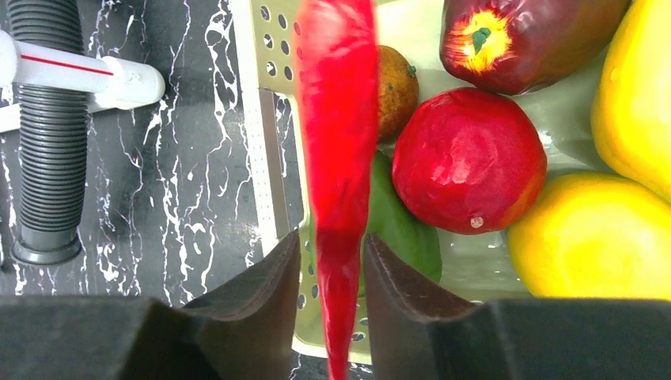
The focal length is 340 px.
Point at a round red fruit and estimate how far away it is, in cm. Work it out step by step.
Position in the image: (466, 158)
Edges: (397, 141), (543, 183)
Size in the image = sqrt((543 - 397)**2 + (183 - 141)**2) = 152 px
Physical size ~ 7.0 cm
Depth = focal length * physical size / size in the image = 340 * 7.0 / 152 = 15.7 cm
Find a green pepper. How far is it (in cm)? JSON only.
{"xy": [404, 229], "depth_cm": 17.6}
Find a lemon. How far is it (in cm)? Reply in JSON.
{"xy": [594, 237], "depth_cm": 14.9}
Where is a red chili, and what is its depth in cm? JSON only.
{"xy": [337, 118], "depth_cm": 12.7}
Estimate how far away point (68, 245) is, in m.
0.338
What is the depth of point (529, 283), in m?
0.172
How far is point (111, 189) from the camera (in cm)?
35.9
